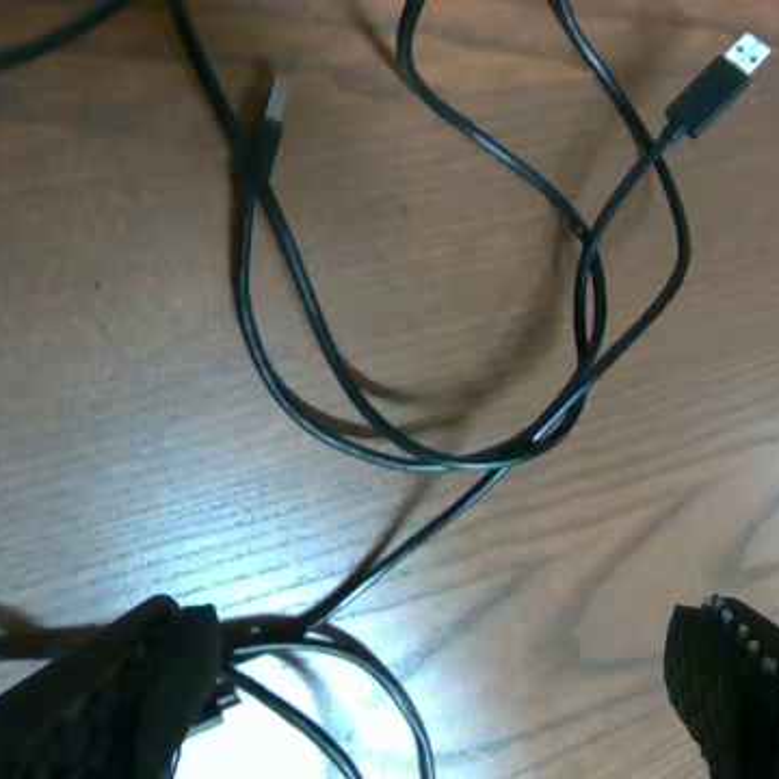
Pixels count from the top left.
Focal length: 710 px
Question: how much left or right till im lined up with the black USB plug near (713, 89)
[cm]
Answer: 9.5cm to the right

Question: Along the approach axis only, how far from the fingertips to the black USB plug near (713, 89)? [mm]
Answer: 199mm

